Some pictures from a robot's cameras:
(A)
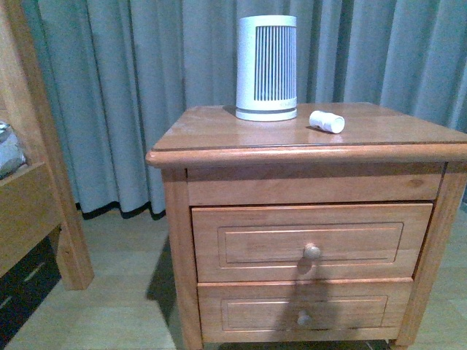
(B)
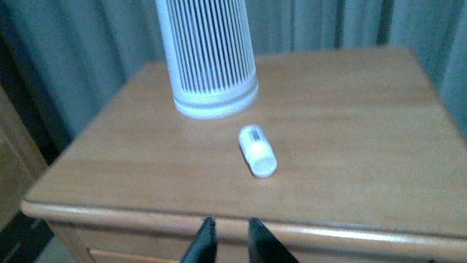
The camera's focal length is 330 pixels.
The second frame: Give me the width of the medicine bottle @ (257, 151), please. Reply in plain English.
The estimated width of the medicine bottle @ (257, 151) is 0.032m.

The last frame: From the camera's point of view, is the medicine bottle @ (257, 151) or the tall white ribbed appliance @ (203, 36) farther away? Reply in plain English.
Seen from the camera, of the tall white ribbed appliance @ (203, 36) and the medicine bottle @ (257, 151) the further one is the tall white ribbed appliance.

